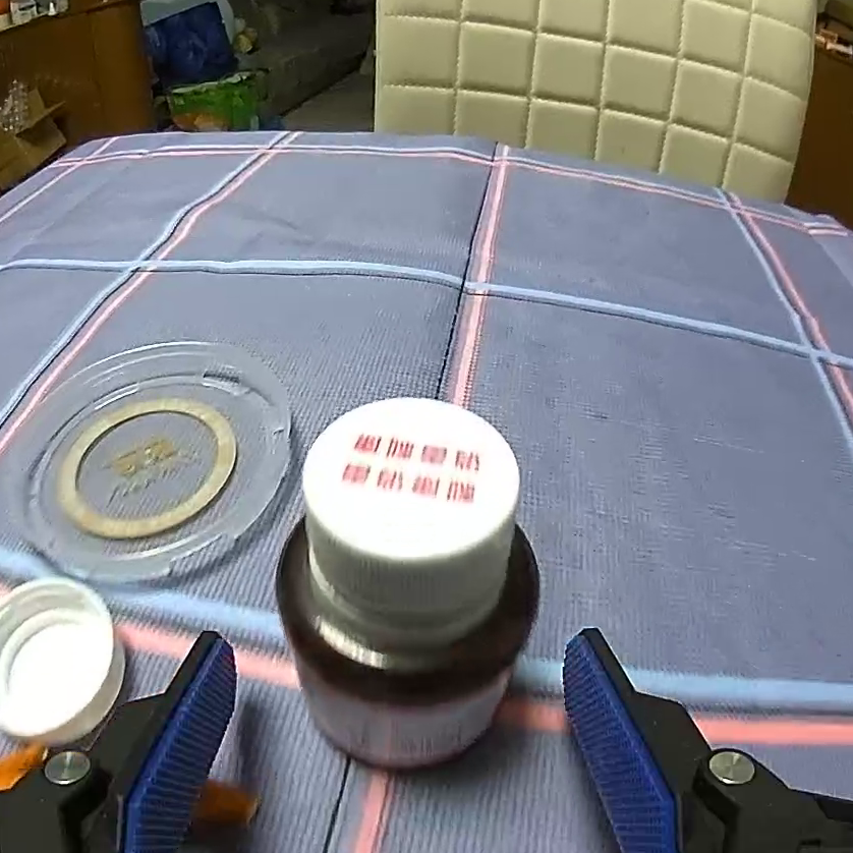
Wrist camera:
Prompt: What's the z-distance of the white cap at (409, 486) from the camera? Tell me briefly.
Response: Looks like 8.2 centimeters.

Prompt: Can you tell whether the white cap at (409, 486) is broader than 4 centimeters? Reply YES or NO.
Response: NO.

